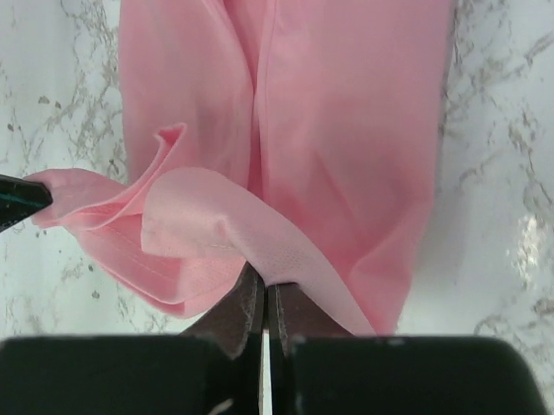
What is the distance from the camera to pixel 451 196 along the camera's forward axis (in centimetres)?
20.4

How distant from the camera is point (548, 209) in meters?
0.185

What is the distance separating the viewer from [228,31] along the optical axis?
238 mm

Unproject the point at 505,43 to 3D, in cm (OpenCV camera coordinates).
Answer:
(10.9, -7.9, 18.6)

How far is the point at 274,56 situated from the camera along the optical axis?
0.754ft

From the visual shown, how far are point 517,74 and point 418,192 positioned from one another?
0.072 meters

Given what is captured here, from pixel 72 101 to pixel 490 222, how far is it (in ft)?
1.085

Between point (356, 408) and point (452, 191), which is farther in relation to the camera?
point (452, 191)

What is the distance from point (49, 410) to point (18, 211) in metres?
0.211

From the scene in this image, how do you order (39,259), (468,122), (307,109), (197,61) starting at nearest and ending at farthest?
1. (468,122)
2. (307,109)
3. (197,61)
4. (39,259)

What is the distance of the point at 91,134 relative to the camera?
0.326 meters

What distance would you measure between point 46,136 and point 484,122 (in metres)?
0.357

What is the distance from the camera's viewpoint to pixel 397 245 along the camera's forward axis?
214 mm

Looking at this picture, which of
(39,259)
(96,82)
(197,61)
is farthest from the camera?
(39,259)

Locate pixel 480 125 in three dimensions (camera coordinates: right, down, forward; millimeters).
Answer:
(102, -41, 194)

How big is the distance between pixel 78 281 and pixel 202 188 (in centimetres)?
28.4

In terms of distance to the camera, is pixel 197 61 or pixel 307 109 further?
pixel 197 61

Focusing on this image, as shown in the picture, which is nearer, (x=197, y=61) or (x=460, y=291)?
(x=460, y=291)

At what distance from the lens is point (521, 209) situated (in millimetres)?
190

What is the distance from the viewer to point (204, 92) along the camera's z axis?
0.257 metres

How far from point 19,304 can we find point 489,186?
45.7 cm

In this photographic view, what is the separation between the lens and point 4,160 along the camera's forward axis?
0.390 m

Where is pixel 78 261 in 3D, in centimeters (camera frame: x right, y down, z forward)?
(-18.4, 5.0, 35.4)
